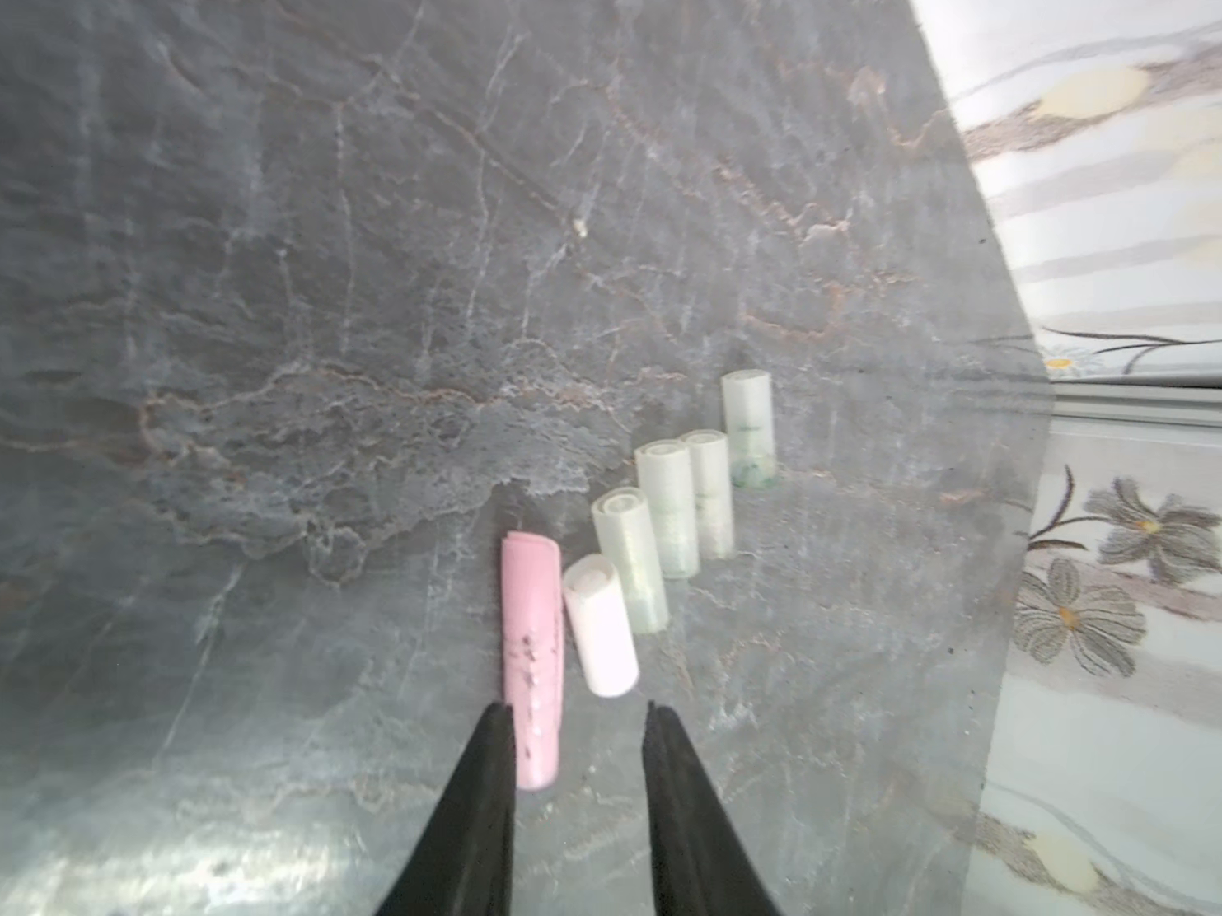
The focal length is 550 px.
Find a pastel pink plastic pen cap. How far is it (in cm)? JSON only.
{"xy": [530, 553], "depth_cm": 12.8}
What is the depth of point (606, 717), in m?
0.16
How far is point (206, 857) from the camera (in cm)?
9.8
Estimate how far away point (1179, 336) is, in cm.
48.7
